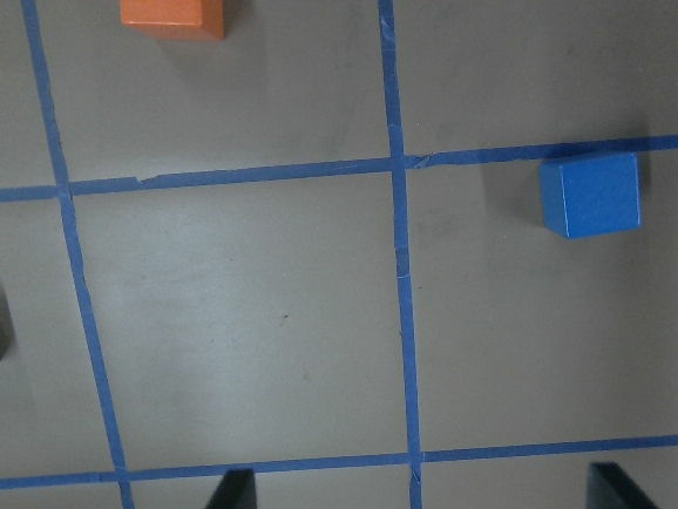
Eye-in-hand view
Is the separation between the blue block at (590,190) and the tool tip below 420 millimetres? yep
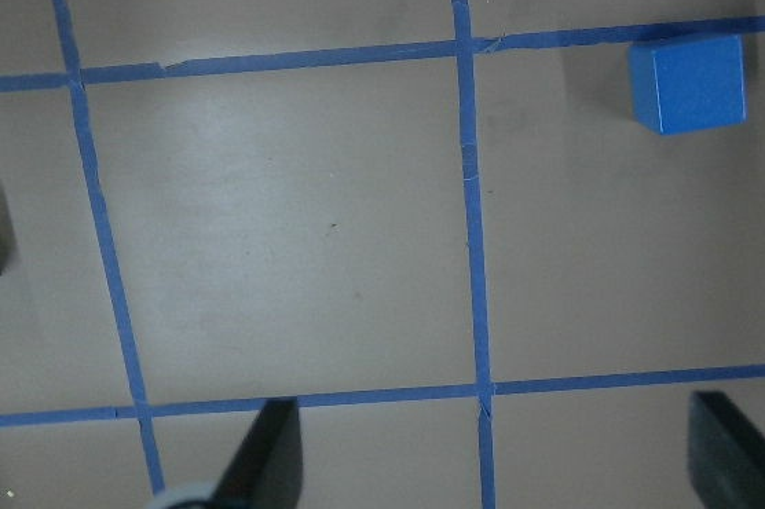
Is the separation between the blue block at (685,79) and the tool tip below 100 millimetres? nope
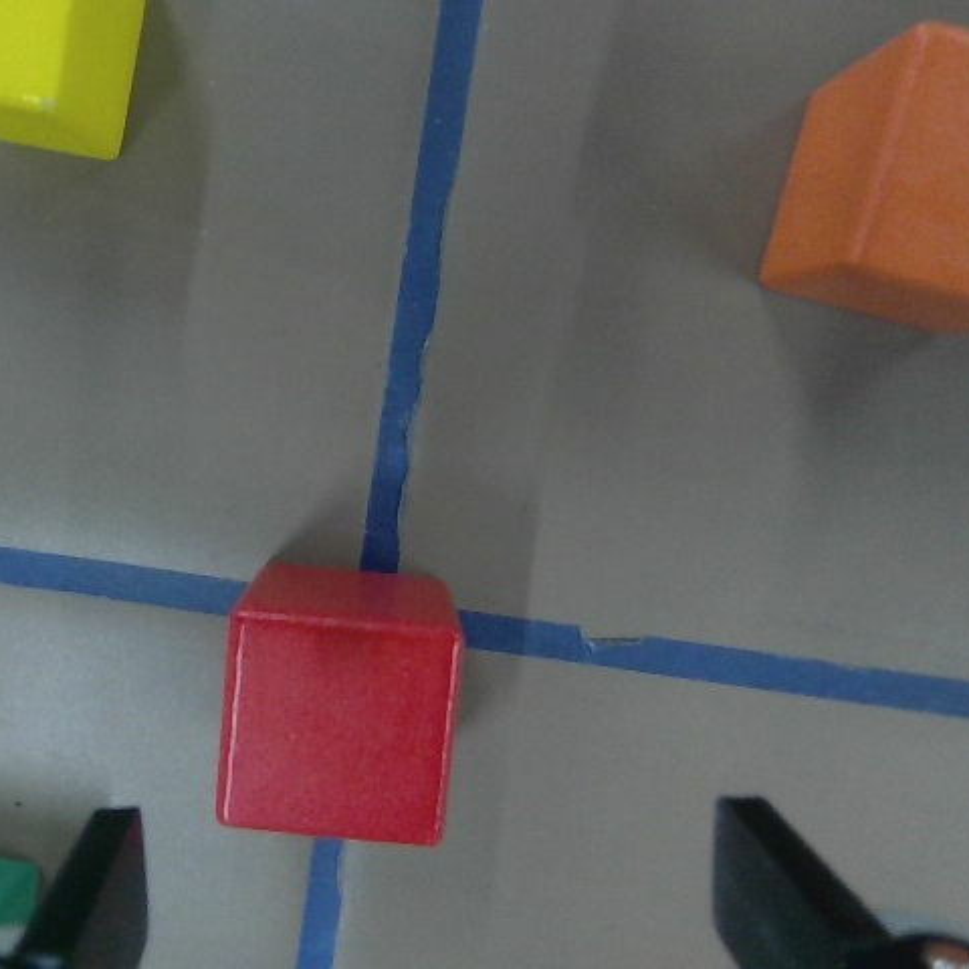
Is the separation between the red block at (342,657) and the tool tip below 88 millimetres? yep
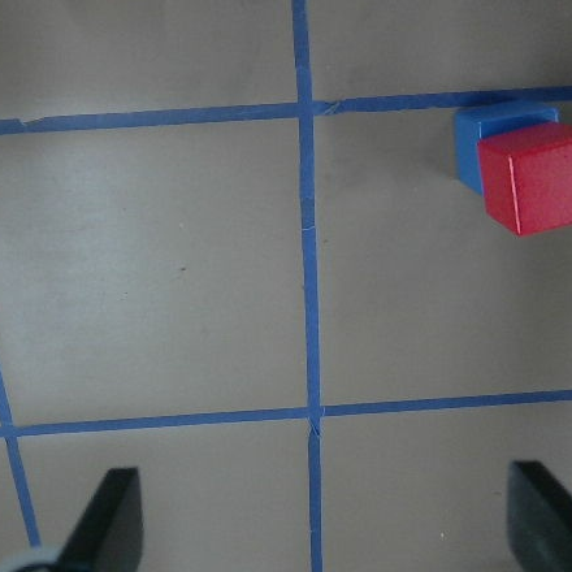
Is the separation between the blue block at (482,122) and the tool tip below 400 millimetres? yep
